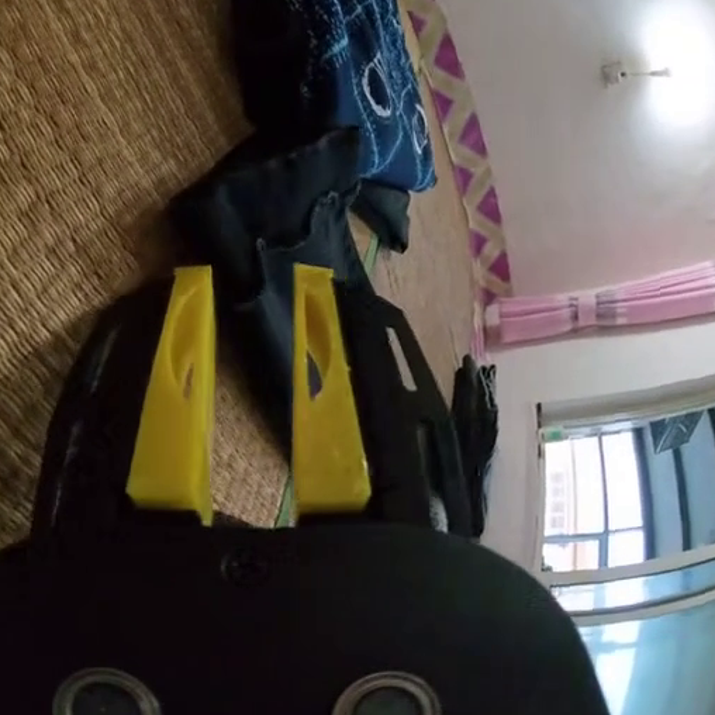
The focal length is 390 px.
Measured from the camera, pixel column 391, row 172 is 0.33 m away.
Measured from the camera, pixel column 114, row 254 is 0.12 m away.
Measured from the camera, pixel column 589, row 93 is 1.44 m away.
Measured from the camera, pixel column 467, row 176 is 1.90 m away.
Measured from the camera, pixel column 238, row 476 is 0.19 m away.
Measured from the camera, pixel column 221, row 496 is 0.18 m away.
